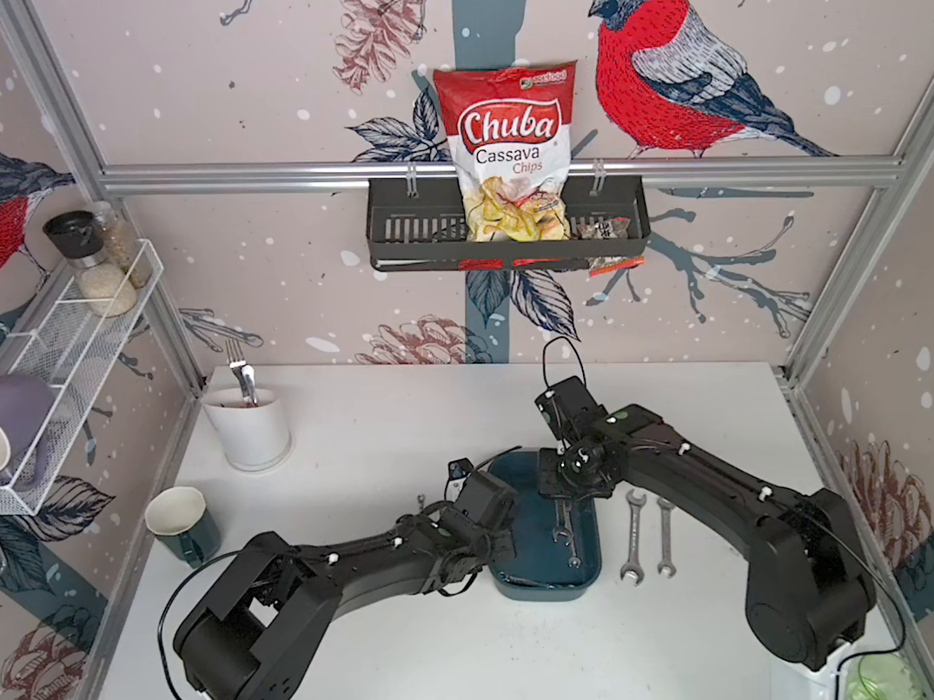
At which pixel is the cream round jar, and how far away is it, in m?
(106, 289), 0.847 m
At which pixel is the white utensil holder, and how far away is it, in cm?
(255, 439), 102.9 cm
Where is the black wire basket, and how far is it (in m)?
(414, 223), 0.961 m
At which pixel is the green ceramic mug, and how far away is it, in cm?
(176, 513), 95.0 cm
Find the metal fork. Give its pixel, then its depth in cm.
(243, 370), 107.7 cm
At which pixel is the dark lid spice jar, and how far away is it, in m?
(78, 234), 0.793 m
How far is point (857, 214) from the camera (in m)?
1.030
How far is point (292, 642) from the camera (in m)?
0.480
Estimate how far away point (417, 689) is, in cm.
86.1
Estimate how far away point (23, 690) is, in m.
0.812
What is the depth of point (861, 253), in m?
1.039
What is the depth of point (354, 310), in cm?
118.8
